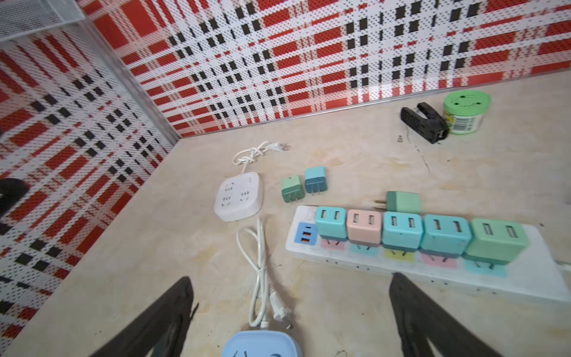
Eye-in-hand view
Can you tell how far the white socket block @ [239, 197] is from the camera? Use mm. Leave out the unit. 413
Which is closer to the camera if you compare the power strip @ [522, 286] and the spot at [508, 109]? power strip @ [522, 286]
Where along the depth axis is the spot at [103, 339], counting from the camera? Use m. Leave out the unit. 0.331
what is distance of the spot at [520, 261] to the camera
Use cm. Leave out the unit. 21.3
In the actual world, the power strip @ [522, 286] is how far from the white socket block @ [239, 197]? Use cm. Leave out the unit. 40.4
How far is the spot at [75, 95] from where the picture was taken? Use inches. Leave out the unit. 21.5
